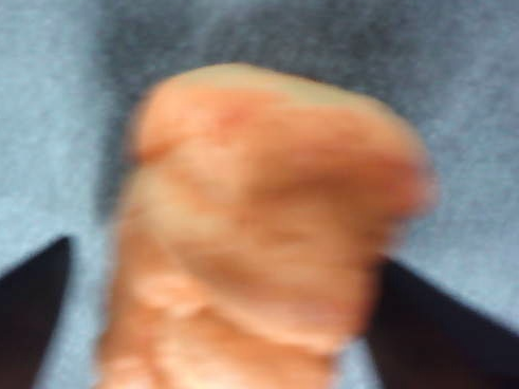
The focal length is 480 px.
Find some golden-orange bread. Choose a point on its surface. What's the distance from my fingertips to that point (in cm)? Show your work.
Where the fingertips would meet: pixel (209, 248), depth ≈ 12.3 cm
Golden-orange bread: pixel (274, 185), depth ≈ 8.5 cm
Forward = object depth - fingertip depth = 8.5 - 12.3 = -3.8 cm
Right of the fingertips ≈ 1.1 cm
Down from the fingertips ≈ -2.0 cm
Straight-line distance = sqrt(forward^2 + right^2 + down^2) = sqrt((-3.8)^2 + 1.1^2 + (-2.0)^2) = 4.4 cm
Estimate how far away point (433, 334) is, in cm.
7.6
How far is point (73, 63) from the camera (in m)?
0.122
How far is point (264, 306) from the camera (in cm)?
8.6
